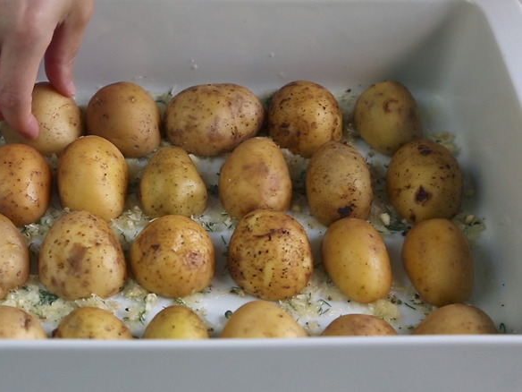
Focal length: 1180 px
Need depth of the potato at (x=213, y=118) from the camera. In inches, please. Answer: approx. 26.0 in
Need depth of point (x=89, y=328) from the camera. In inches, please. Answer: approx. 22.3 in
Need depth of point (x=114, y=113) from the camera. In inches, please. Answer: approx. 25.9 in
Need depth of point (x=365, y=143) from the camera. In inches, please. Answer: approx. 27.0 in
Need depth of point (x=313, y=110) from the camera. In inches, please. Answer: approx. 26.1 in
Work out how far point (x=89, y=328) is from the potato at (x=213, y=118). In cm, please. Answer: approx. 15.5 cm
